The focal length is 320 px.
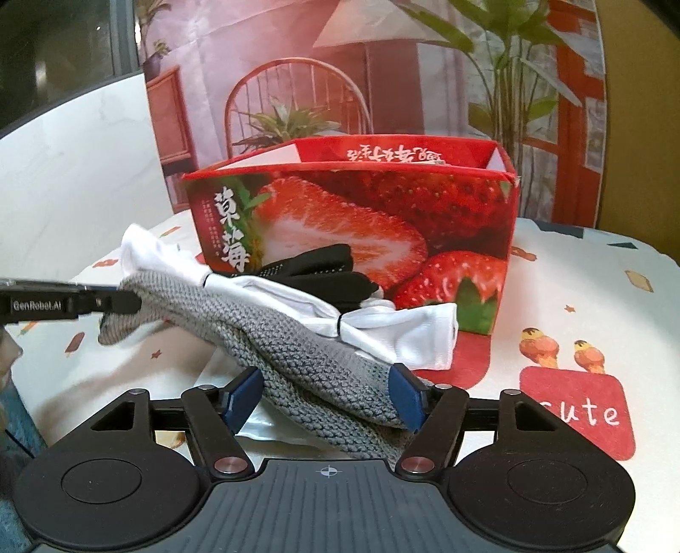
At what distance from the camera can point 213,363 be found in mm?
237

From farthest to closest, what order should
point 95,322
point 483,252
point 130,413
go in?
point 95,322 > point 483,252 > point 130,413

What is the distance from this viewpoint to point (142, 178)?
3.395ft

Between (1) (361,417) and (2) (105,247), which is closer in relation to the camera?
(1) (361,417)

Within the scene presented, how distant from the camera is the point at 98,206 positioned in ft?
3.214

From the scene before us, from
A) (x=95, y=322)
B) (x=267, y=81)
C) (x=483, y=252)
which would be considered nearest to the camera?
(x=483, y=252)

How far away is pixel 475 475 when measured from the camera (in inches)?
1.97

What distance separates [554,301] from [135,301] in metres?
0.366

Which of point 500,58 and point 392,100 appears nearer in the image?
point 500,58

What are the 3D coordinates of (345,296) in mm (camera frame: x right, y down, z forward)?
(14, -1, 228)

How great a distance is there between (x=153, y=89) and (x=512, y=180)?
1.068m

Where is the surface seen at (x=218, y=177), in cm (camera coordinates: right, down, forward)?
(-9.9, -11.1, 26.8)

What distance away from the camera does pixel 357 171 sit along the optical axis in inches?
8.18

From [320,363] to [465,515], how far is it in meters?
0.103

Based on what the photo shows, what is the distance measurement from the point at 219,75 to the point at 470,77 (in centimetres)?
61.5

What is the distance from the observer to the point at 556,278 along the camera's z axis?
0.284 metres

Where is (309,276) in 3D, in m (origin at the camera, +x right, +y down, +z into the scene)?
(-0.012, -0.015, 0.235)

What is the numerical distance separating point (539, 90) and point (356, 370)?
2.053 ft

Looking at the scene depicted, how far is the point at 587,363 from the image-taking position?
182 mm

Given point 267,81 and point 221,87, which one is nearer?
point 267,81

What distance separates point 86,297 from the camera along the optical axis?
0.165 meters

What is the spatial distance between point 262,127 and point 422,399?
786mm

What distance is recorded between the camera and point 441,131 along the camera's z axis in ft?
1.792
